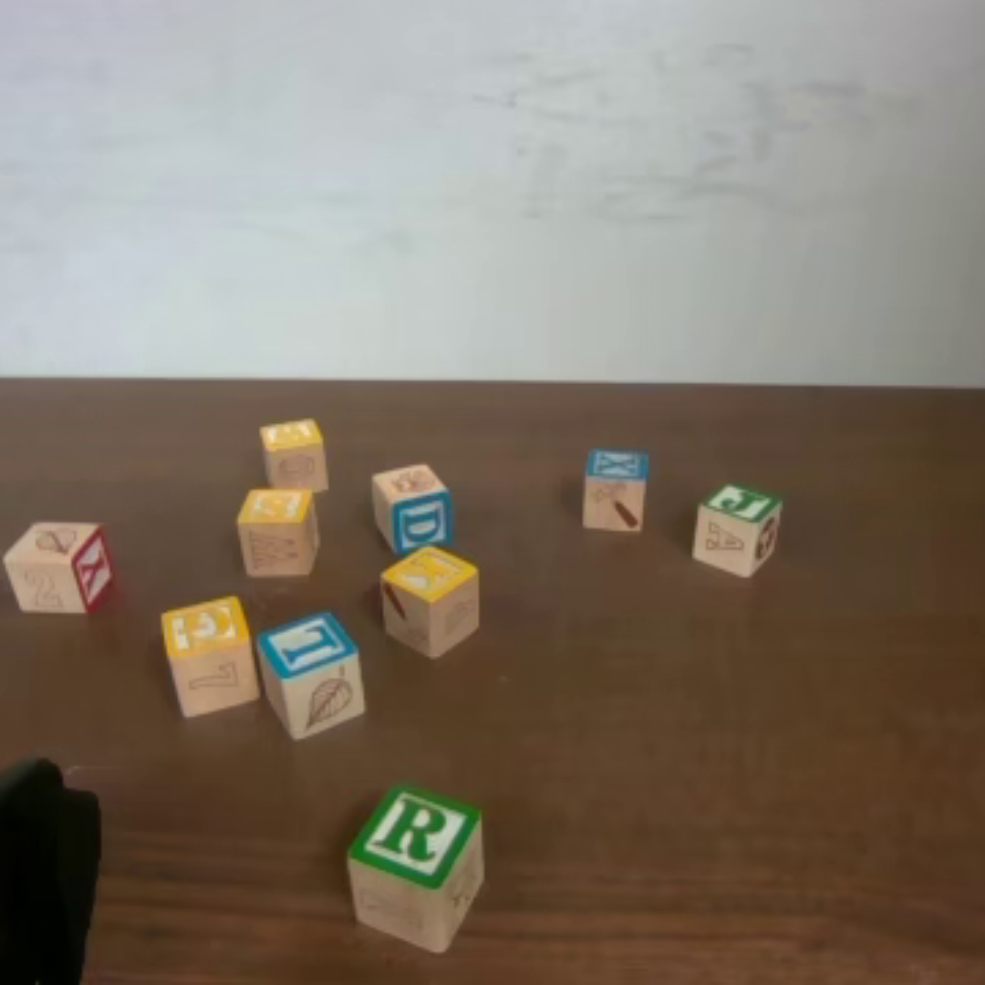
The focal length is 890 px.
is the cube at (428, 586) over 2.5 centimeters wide Yes
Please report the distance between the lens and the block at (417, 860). Approximately 25.1 centimeters
